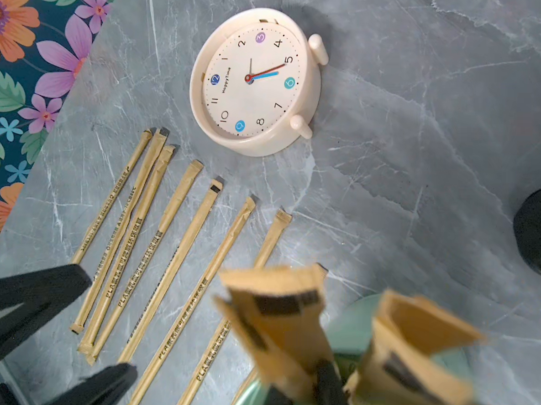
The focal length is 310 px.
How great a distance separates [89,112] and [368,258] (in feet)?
1.311

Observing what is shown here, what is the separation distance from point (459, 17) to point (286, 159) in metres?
0.183

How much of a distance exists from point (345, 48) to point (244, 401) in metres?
0.275

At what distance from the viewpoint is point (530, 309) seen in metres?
0.195

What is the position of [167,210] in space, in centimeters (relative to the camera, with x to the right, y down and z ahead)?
(-10.8, 0.8, 34.0)

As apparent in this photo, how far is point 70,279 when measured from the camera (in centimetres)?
12.9

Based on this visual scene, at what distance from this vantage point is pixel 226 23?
0.297 meters

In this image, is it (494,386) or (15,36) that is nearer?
(494,386)

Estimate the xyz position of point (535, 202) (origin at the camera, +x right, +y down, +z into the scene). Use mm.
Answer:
(169, 0, 182)

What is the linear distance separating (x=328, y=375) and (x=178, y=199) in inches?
11.06

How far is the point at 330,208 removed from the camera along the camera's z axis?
0.876 feet

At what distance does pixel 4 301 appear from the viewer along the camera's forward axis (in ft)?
0.379

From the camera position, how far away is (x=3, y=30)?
0.445 metres

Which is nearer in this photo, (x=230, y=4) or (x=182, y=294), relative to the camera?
(x=182, y=294)

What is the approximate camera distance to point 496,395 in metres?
0.196

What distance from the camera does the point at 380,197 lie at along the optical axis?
24.9cm

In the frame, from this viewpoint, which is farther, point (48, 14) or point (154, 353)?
point (48, 14)
